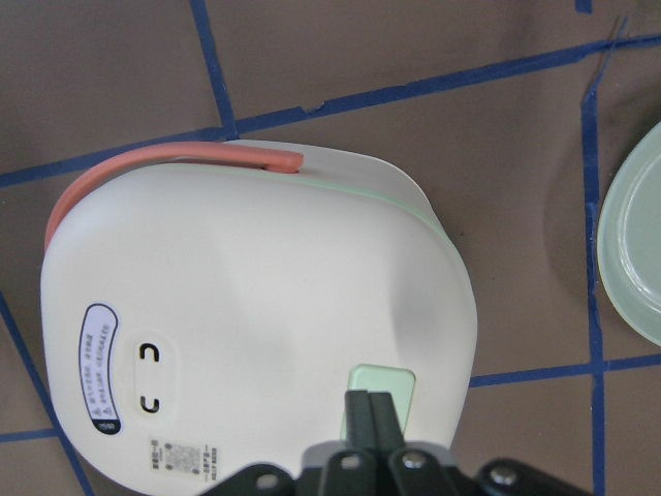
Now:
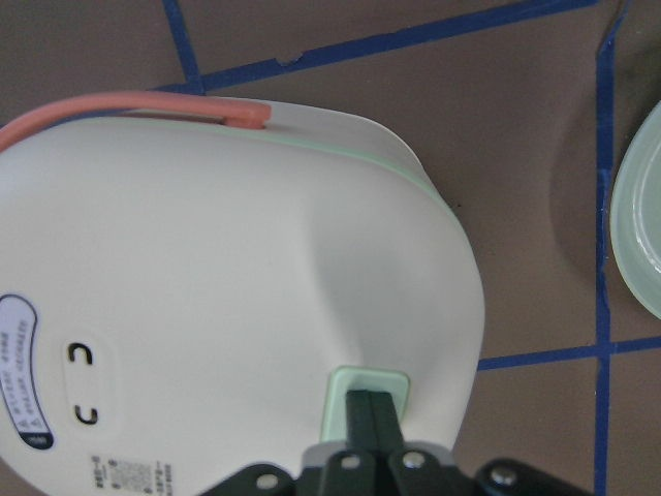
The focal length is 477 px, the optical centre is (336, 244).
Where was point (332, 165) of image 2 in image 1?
[353, 204]
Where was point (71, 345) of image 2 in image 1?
[143, 345]
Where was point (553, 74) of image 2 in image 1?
[543, 121]
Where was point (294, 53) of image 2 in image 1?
[317, 102]
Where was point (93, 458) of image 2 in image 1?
[152, 442]
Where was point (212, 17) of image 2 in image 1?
[247, 71]
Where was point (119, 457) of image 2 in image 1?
[174, 441]
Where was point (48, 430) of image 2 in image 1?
[116, 417]
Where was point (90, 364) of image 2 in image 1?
[156, 361]
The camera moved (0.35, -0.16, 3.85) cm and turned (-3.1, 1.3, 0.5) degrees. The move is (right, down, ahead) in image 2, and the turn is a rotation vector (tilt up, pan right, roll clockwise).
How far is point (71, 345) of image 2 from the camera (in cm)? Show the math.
Same point in image 1: (143, 345)
Lens distortion: small
Without the rotation = (143, 345) rotated by (3.1, -1.3, -0.5) degrees = (133, 321)
Disparity in x = 133 - 71 = 62 px
Pixels from centre = 133 - 336 = -203 px
Depth = (focal length · move right - pixels from centre · move ahead) / disparity = (477 · 0.35 - (-203) · 3.85) / 62 = (166.95 - (-781.55)) / 62 = 948.5 / 62 = 15.3 cm
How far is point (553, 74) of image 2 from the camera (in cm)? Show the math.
Same point in image 1: (543, 121)
Lens distortion: small
Without the rotation = (543, 121) rotated by (3.1, -1.3, -0.5) degrees = (532, 93)
Disparity in x = 532 - 553 = -21 px
Pixels from centre = 532 - 336 = 196 px
Depth = (focal length · move right - pixels from centre · move ahead) / disparity = (477 · 0.35 - 196 · 3.85) / (-21) = (166.95 - 754.6) / (-21) = -587.65 / (-21) = 28.0 cm
